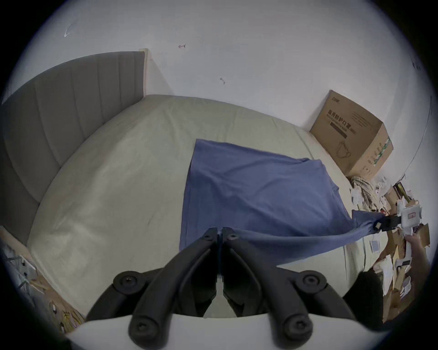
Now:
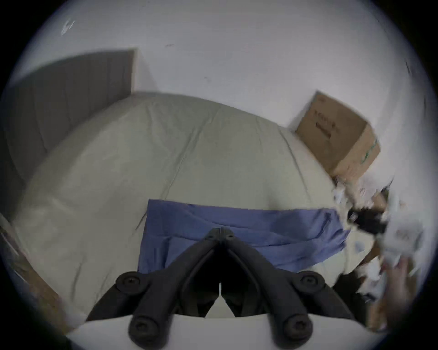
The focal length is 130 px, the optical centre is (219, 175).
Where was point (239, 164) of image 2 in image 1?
[266, 171]
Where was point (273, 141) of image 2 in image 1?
[292, 144]
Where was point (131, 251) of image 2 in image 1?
hidden
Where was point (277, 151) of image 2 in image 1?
[297, 154]
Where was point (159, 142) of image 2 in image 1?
[185, 151]
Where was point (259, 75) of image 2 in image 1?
[273, 75]
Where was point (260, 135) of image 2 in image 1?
[280, 138]
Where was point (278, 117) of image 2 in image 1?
[294, 117]
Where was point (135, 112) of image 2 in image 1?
[153, 117]
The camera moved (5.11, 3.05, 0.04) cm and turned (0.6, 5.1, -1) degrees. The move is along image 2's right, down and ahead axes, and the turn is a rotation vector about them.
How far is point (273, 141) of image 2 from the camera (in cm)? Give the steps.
Match in image 1: (292, 144)
Lens distortion: too large to triangulate
Estimated depth ~ 66.8 cm
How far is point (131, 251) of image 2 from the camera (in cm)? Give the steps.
Match in image 1: hidden, so can't triangulate
Estimated depth ~ 15.9 cm
